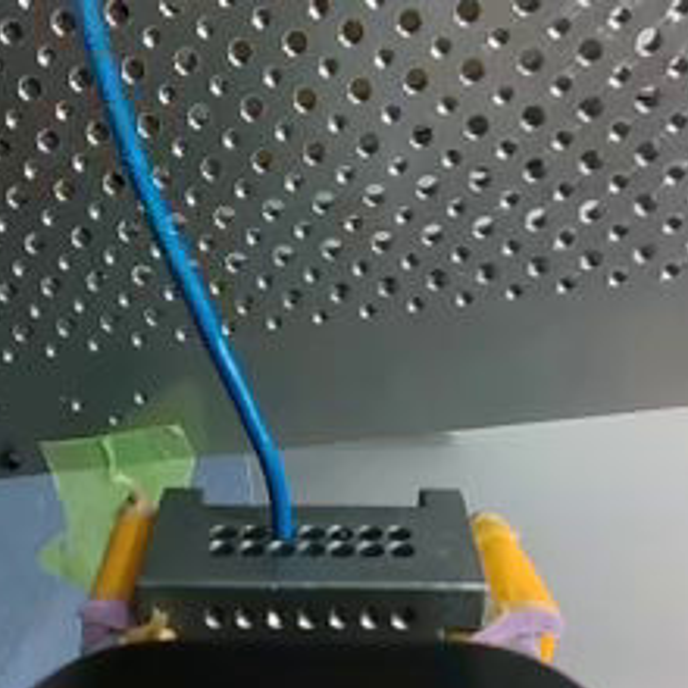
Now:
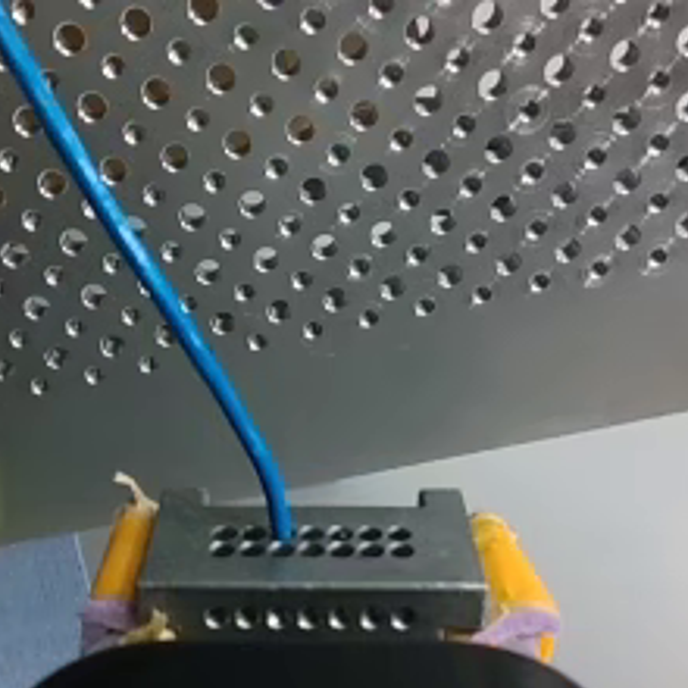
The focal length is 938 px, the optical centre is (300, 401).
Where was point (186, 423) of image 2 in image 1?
[391, 362]
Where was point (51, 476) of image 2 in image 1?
[270, 398]
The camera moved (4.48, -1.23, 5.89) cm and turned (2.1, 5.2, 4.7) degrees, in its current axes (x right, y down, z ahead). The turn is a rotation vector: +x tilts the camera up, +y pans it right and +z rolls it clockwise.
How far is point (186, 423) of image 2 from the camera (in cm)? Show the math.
Match in image 1: (391, 362)
Lens distortion: small
With the camera's turn undone = (391, 362) rotated by (-2.1, -5.2, -4.7) degrees = (304, 393)
Parallax in x = 304 − 186 = 118 px
Pixels from centre = 304 − 300 = 4 px
Depth = (focal length × move right − pixels from centre × move ahead) / parallax = (938 × 4.48 − 4 × 5.89) / 118 = (4202.24 − 23.56) / 118 = 4178.68 / 118 = 35.4 cm
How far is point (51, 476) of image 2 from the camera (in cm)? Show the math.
Match in image 1: (270, 398)
Lens distortion: small
With the camera's turn undone = (270, 398) rotated by (-2.1, -5.2, -4.7) degrees = (186, 438)
Parallax in x = 186 − 51 = 135 px
Pixels from centre = 186 − 300 = -114 px
Depth = (focal length × move right − pixels from centre × move ahead) / parallax = (938 × 4.48 − (-114) × 5.89) / 135 = (4202.24 − (-671.46)) / 135 = 4873.7 / 135 = 36.1 cm
